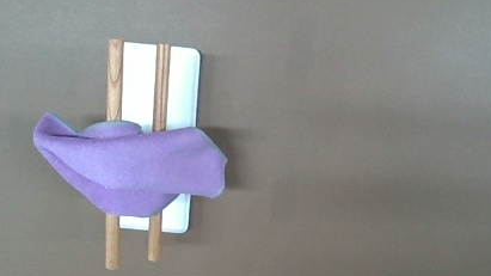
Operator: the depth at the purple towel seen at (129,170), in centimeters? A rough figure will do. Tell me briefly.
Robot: The z-distance from the camera to the purple towel seen at (129,170) is 46 centimeters.
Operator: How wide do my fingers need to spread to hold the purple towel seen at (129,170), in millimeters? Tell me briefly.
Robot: Edge to edge, the purple towel seen at (129,170) spans 94 millimeters.
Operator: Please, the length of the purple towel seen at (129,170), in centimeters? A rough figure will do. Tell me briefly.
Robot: At full length, the purple towel seen at (129,170) measures close to 19 centimeters.
